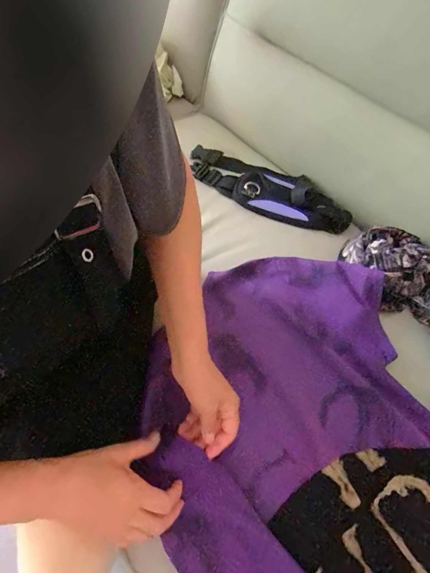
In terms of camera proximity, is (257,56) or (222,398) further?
(257,56)

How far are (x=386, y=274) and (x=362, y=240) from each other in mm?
74

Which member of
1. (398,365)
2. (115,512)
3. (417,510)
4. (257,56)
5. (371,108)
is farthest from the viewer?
(257,56)

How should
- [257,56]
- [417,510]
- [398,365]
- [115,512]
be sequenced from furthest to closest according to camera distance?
[257,56] > [398,365] > [417,510] > [115,512]

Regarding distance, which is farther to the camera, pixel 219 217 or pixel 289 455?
pixel 219 217

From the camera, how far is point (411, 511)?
0.396m

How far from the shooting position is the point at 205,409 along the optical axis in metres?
0.385

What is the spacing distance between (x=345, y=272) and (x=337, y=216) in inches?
5.78

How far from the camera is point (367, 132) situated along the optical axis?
0.620 m

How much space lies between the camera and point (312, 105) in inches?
27.63

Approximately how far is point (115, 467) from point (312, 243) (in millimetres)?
518

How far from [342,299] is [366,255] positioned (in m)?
0.091

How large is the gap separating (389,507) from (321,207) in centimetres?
51.1

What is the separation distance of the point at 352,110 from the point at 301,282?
0.373m

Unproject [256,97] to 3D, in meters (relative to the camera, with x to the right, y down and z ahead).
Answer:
(0.113, -0.517, 0.832)

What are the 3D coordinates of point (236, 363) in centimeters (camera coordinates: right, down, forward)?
(3.5, 12.8, 50.4)

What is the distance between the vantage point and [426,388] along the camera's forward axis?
498 mm

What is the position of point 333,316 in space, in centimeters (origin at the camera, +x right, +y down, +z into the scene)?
(19.9, 5.0, 51.1)

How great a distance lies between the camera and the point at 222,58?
2.771ft

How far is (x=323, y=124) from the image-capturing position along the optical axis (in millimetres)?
707

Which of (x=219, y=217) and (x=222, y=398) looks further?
(x=219, y=217)

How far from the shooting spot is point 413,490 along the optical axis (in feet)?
1.334

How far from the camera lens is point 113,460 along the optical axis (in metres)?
0.345
